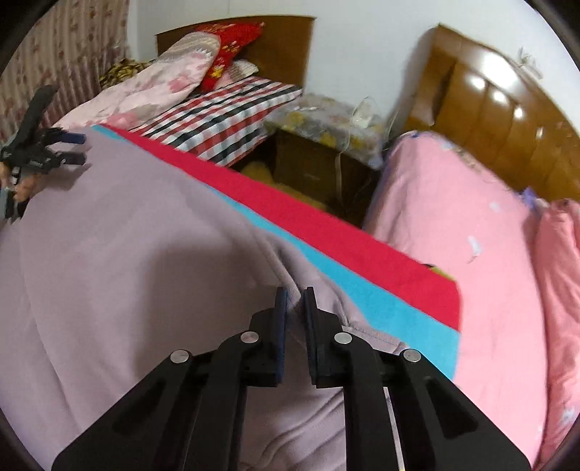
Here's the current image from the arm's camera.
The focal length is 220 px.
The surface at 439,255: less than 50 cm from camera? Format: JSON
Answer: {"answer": true}
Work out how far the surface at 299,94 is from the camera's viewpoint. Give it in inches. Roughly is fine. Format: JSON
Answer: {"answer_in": 41}
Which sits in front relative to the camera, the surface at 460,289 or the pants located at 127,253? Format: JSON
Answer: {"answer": "pants located at 127,253"}
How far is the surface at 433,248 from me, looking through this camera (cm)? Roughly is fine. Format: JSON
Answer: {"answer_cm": 35}
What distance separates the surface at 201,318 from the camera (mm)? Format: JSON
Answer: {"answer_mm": 134}
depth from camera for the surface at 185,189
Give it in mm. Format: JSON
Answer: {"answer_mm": 203}
